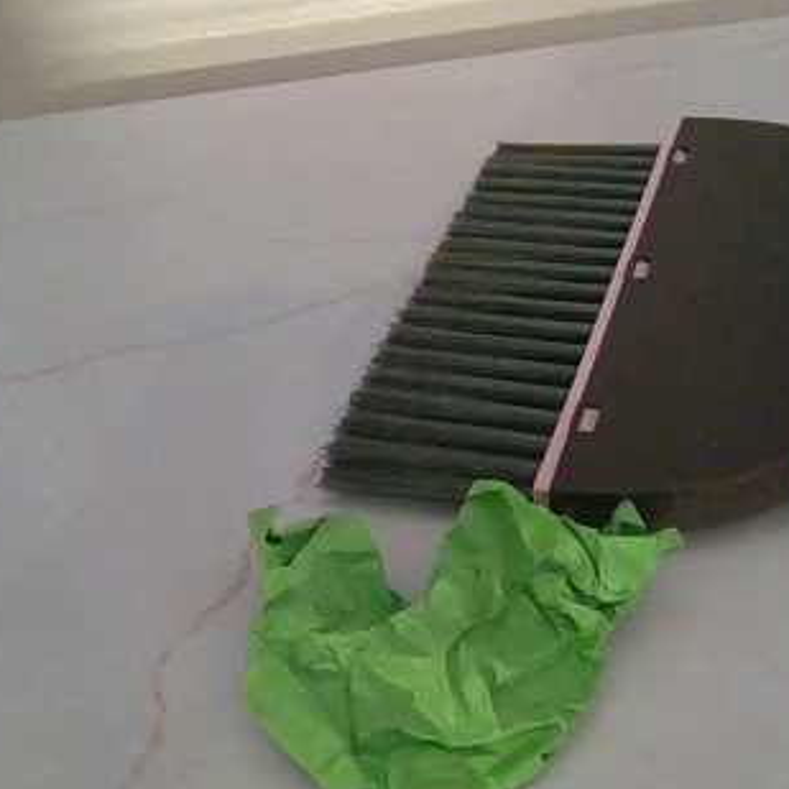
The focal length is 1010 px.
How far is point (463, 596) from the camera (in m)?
0.180
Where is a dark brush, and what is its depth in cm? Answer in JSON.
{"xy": [693, 317], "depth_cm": 22.6}
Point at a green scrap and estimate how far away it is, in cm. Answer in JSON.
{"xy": [450, 642], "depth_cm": 17.5}
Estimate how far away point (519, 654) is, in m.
0.176
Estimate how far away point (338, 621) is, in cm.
18.3
